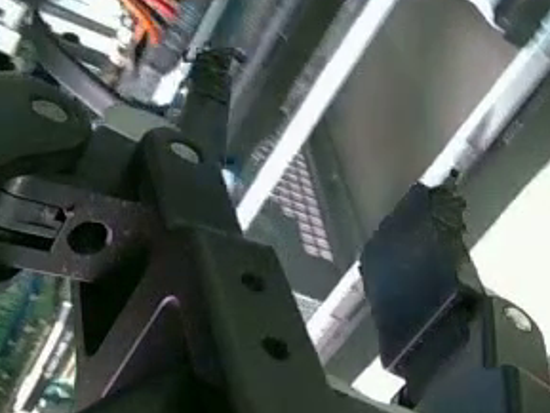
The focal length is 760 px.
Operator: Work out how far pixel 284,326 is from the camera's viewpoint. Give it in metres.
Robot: 0.082
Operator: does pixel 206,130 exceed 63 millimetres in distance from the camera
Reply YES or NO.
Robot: YES
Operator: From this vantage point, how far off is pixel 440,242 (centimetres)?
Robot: 13.6
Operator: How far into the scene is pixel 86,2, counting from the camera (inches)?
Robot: 13.5
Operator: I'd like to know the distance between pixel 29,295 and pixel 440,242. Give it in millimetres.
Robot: 342
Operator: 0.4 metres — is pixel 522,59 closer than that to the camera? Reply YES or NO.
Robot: YES
